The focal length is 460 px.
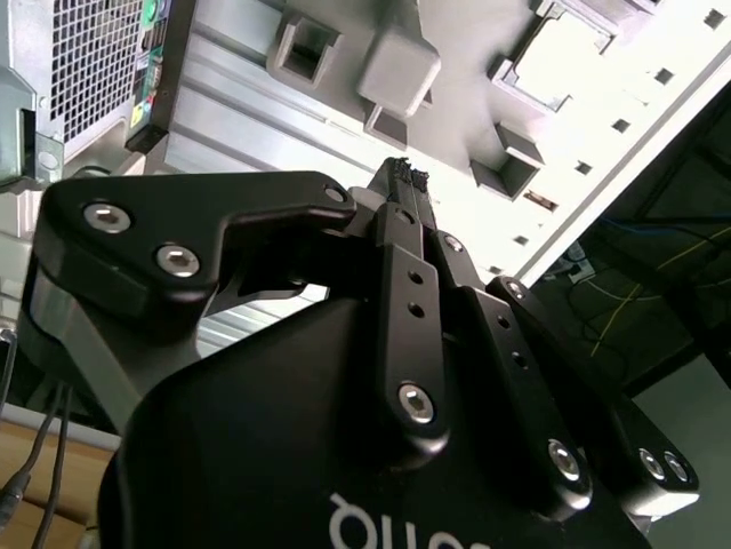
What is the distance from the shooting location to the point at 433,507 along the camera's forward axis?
2.58 inches

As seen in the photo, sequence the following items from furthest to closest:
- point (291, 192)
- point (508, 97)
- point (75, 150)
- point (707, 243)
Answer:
point (707, 243) → point (508, 97) → point (75, 150) → point (291, 192)

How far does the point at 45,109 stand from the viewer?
0.201m

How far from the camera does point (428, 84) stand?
0.190 metres

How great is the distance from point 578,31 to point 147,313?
31.5 cm

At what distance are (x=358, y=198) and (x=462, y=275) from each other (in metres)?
0.040

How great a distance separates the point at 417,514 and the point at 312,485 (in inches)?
0.63

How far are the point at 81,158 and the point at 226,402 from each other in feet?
0.833

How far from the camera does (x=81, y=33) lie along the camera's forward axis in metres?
0.205

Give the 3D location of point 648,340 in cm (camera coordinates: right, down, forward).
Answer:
(102.1, 24.1, 160.6)

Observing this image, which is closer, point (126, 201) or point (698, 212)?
point (126, 201)

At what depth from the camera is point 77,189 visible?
76mm

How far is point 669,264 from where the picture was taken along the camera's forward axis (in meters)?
1.390

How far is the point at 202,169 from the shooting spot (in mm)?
380

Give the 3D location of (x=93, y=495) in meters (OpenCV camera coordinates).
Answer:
(-0.625, 0.516, 1.036)

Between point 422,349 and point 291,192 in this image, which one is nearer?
point 422,349

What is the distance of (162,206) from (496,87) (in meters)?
0.297

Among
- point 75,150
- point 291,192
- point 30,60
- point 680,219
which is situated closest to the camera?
point 291,192

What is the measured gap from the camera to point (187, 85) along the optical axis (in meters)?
0.337

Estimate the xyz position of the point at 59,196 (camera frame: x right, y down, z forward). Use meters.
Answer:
(-0.049, -0.013, 0.073)

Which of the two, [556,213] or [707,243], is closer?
[556,213]

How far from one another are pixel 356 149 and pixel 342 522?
0.332 meters

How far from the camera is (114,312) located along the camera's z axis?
7.3cm
